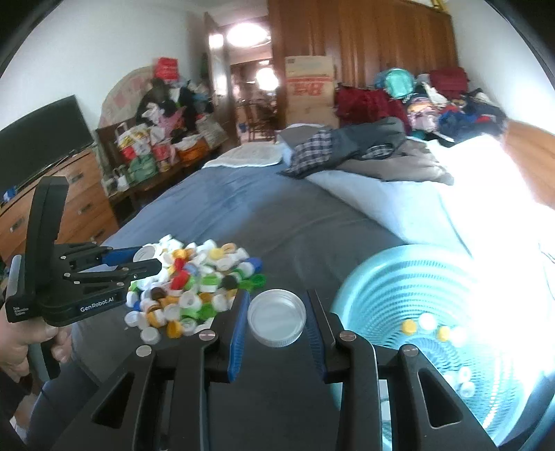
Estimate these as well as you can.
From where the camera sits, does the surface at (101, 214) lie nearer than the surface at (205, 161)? Yes
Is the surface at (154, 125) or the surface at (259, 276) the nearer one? The surface at (259, 276)
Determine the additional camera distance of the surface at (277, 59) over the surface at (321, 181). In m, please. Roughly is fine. Around 0.7 meters
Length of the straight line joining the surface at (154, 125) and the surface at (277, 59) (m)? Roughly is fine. Around 1.2 meters
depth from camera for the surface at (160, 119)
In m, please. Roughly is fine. Around 1.4 meters
